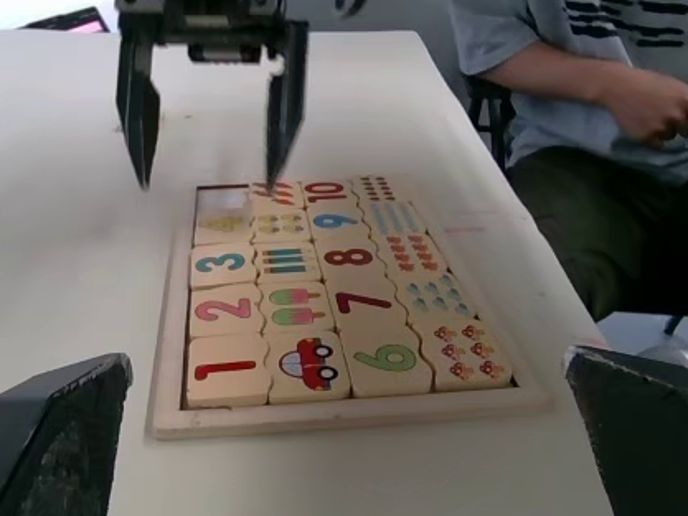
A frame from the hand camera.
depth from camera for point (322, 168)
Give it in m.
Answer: From where the picture was taken, point (322, 168) is about 0.398 m away.
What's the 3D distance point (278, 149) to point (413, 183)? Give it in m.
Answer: The distance of point (278, 149) from point (413, 183) is about 0.086 m.
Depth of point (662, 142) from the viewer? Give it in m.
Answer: Point (662, 142) appears at a camera distance of 0.889 m.
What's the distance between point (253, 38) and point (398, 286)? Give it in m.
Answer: Point (253, 38) and point (398, 286) are 0.152 m apart.
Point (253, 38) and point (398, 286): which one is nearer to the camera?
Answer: When point (253, 38) and point (398, 286) are compared by distance to the camera, the closer is point (398, 286).
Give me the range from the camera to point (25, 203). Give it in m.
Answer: Relative to the camera, point (25, 203) sits at a depth of 0.339 m.
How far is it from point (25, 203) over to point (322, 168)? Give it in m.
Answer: A string stretched from point (25, 203) to point (322, 168) would measure 0.171 m.
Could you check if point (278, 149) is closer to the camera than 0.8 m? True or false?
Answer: true
